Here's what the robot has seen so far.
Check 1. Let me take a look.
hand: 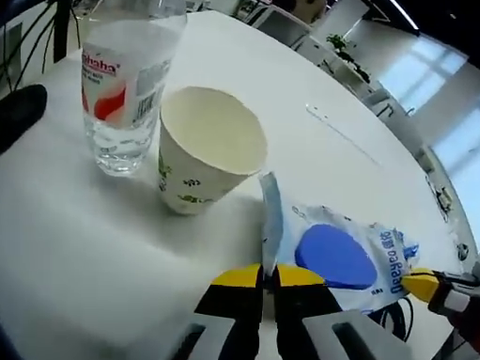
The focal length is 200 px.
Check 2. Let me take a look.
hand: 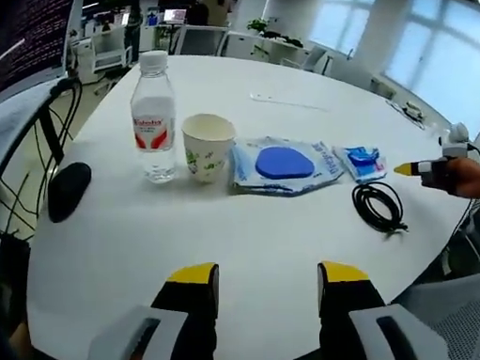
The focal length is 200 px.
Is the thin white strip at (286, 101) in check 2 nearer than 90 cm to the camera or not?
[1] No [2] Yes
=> 2
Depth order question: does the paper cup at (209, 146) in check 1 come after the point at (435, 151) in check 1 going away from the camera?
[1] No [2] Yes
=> 1
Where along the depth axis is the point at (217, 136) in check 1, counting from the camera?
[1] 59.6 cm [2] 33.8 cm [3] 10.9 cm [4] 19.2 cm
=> 3
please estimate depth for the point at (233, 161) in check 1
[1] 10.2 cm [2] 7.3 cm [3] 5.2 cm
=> 1
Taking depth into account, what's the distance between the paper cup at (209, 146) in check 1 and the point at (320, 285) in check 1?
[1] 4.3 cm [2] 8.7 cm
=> 2
